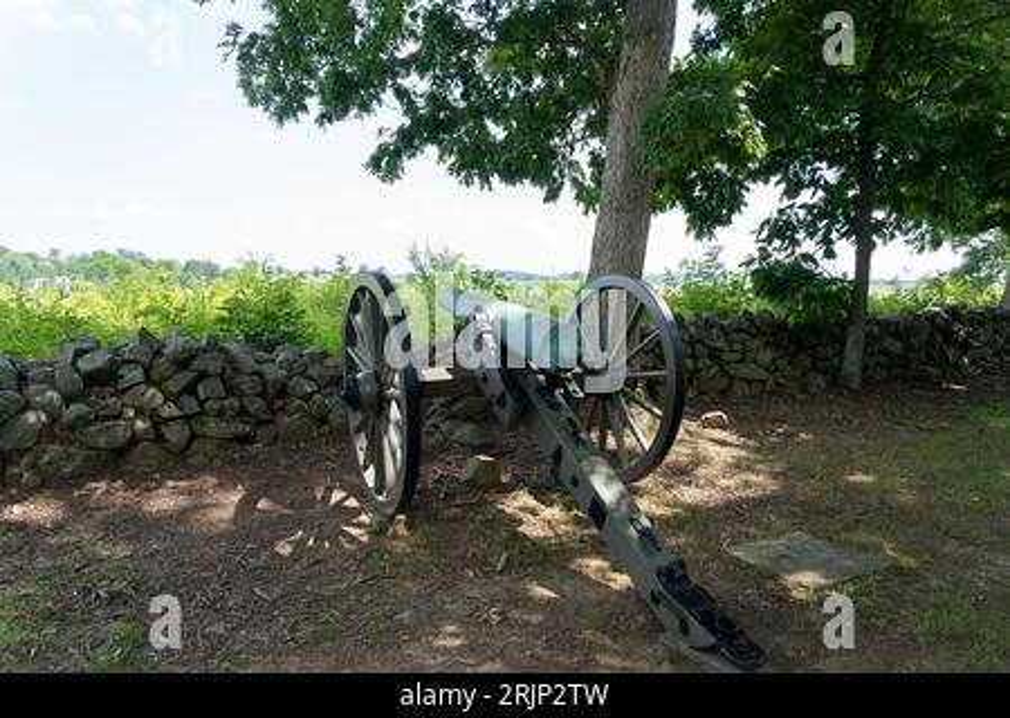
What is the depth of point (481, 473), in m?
4.836
